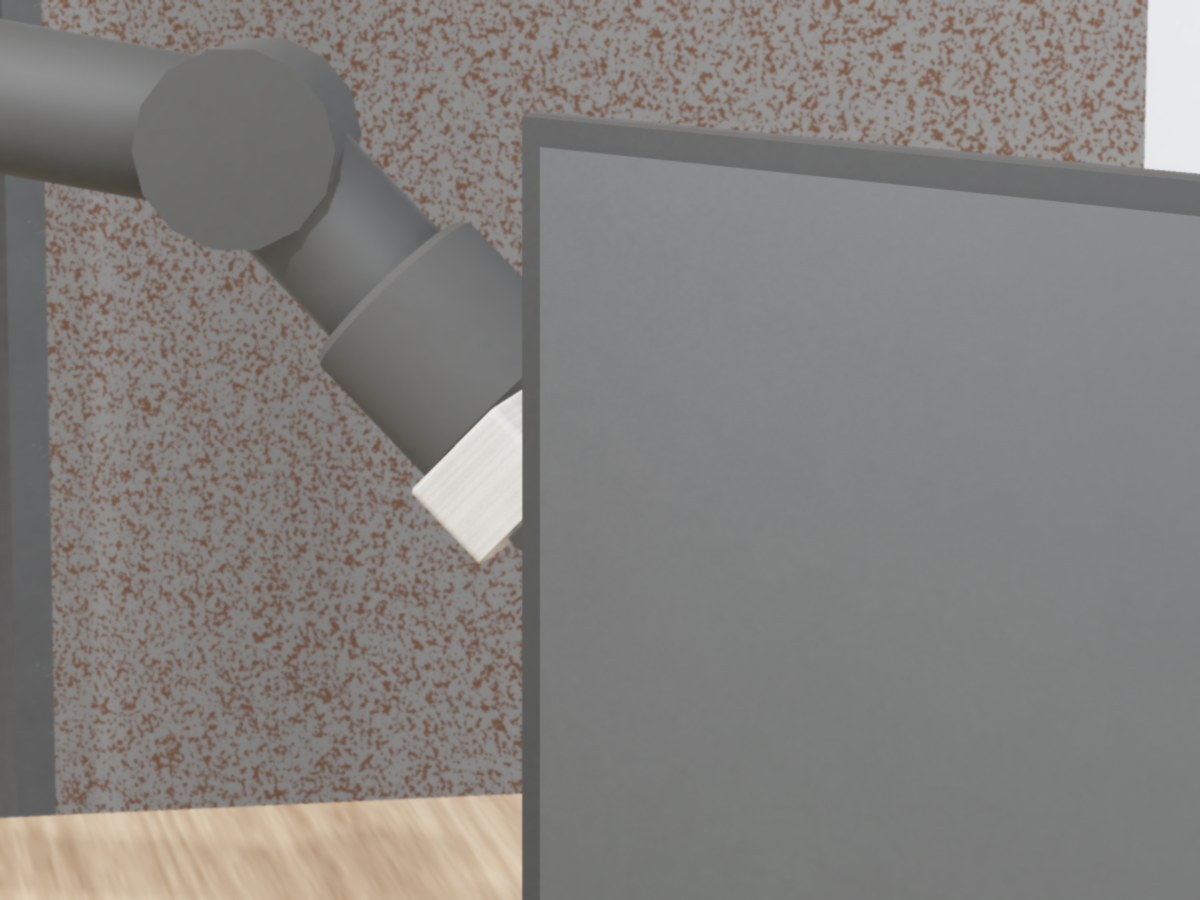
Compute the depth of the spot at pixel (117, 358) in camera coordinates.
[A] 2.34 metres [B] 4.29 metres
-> B
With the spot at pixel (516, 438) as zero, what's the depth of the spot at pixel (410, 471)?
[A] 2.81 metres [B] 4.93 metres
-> A
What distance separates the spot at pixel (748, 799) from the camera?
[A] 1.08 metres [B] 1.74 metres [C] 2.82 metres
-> A
